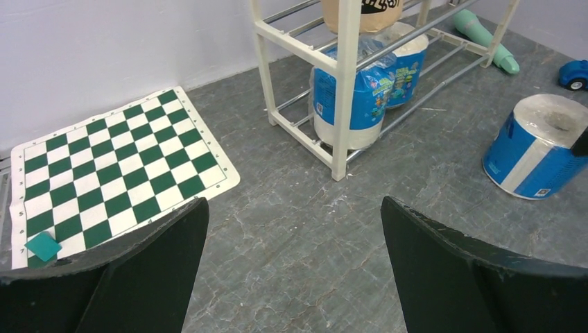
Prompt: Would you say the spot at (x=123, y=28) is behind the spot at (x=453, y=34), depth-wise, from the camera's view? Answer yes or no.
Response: no

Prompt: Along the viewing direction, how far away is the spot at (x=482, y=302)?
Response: approximately 2.7 inches

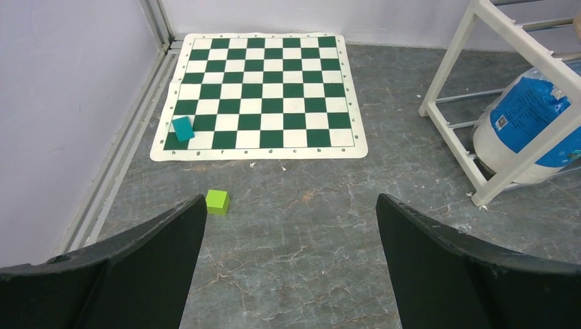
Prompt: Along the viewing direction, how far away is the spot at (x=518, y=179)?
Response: approximately 14.9 inches

